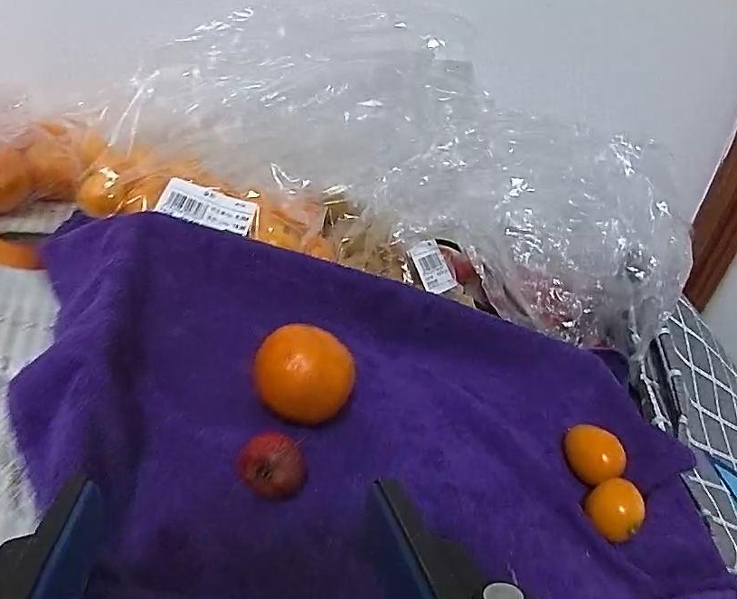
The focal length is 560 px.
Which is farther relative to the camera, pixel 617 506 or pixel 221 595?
pixel 617 506

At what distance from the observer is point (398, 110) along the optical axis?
40.4cm

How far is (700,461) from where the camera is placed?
14.98 inches

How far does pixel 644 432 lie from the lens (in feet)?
1.082

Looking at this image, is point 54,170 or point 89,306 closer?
point 89,306

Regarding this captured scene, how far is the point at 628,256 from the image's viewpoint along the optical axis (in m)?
0.407

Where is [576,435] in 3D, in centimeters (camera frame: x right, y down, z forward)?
(12.8, 7.7, 31.1)

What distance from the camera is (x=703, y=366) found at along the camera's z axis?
0.474 meters

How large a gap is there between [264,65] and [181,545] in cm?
30.8

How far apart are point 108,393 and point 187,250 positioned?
11.8 centimetres

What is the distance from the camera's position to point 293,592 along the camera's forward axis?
163mm

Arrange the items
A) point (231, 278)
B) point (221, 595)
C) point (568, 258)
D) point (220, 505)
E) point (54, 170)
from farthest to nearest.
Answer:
point (568, 258) > point (54, 170) > point (231, 278) > point (220, 505) > point (221, 595)

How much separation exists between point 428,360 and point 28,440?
233 millimetres

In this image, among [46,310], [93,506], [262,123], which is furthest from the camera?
[262,123]

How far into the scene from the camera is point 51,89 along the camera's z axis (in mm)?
331

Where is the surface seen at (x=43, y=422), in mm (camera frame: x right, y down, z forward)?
(-98, 37, 146)

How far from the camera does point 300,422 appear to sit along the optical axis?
0.225m

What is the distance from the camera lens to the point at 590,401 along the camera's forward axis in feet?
1.200

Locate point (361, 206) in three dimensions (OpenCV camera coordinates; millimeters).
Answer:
(-4, -65, 387)

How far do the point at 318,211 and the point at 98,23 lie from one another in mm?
209

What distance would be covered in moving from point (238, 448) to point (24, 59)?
31.9 cm

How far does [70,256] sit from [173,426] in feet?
0.353
